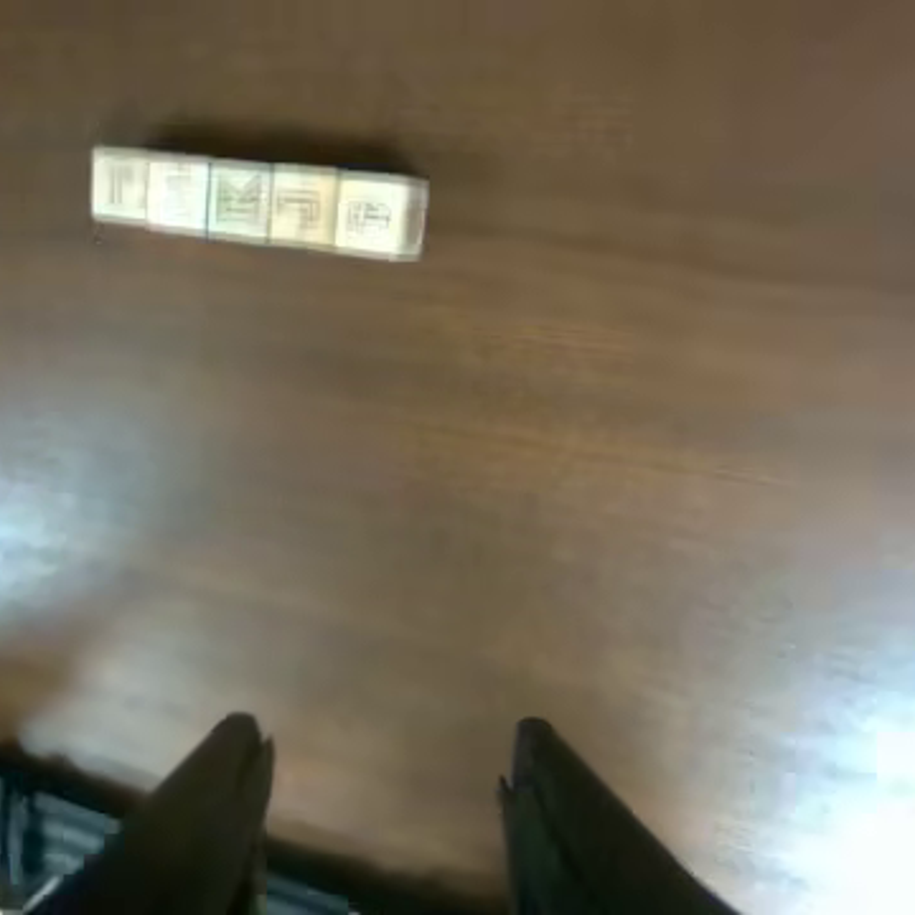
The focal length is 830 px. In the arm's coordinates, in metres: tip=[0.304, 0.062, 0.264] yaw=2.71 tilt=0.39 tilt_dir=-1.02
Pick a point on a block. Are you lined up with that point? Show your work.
Block: at (301, 186)
Where the gripper would land: (595, 407)
Offset right in the image ≈ -0.122 m
Offset up in the image ≈ 0.089 m
Image right, in the arm's axes = (cos(yaw), sin(yaw)) = (cos(2.71), sin(2.71)) = (-0.908, 0.418)
Image up, in the arm's axes = (-sin(yaw), cos(yaw)) = (-0.418, -0.908)
Move = offset right · image right + offset up · image up = -0.122 · (-0.908, 0.418) + 0.089 · (-0.418, -0.908) = (0.074, -0.132) m
Goal = tip + move = (0.304, 0.062) + (0.074, -0.132) = (0.378, -0.070) m
Length of the move = √(0.074² + (-0.132)²) = 0.151 m
Lined up (within 0.02 m)? 0.151 ≥ 0.02, so no
